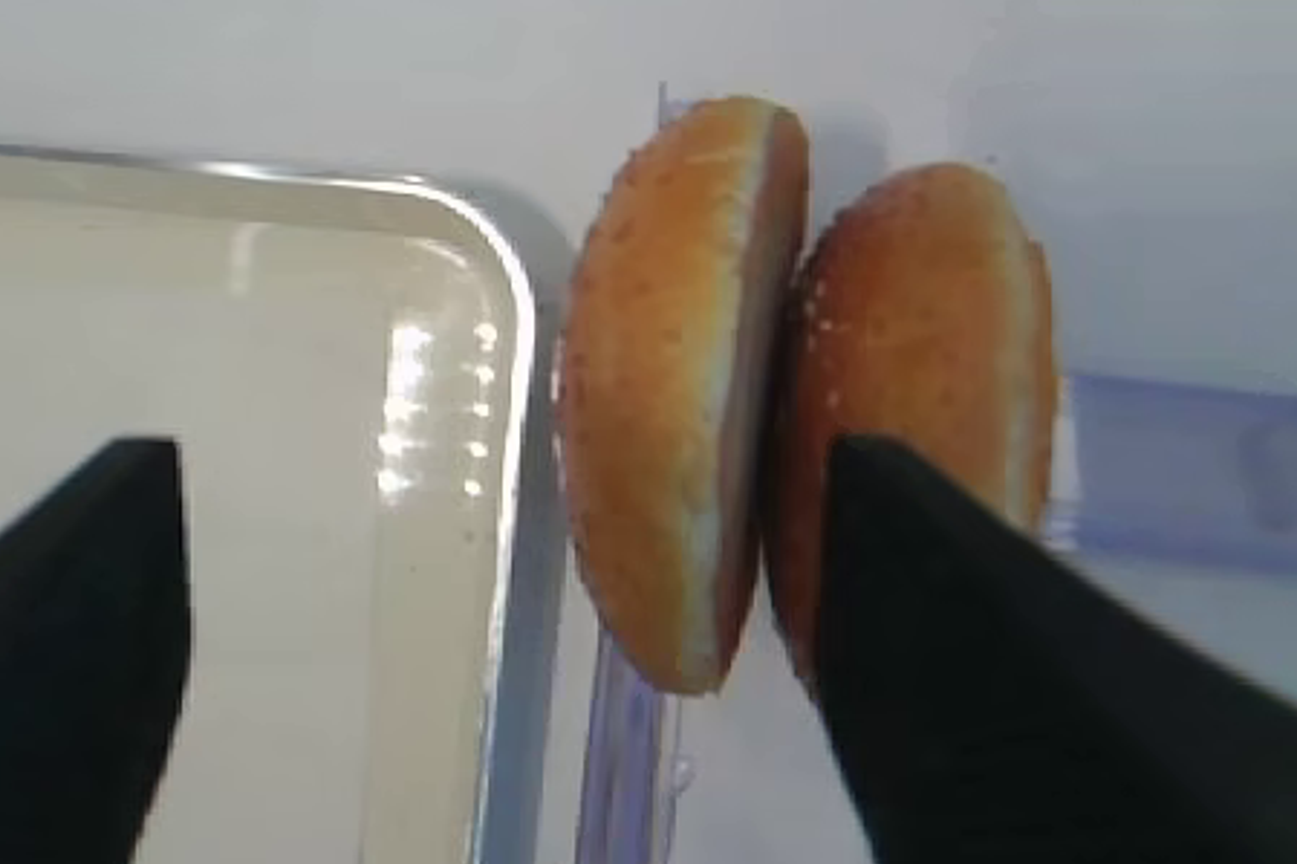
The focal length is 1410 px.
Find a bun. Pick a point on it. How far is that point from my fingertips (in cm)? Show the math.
Where the fingertips would meet: at (500, 527), depth: about 12.2 cm
Bun: at (686, 267), depth: about 18.7 cm
Forward = object depth - fingertip depth = 18.7 - 12.2 = 6.5 cm
Right of the fingertips: about 2.4 cm
Down from the fingertips: about -2.1 cm
Total distance = sqrt(forward^2 + right^2 + down^2) = sqrt(6.5^2 + 2.4^2 + (-2.1)^2) = 7.2 cm
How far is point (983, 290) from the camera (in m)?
0.20
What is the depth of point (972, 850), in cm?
8.9
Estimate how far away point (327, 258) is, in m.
0.30
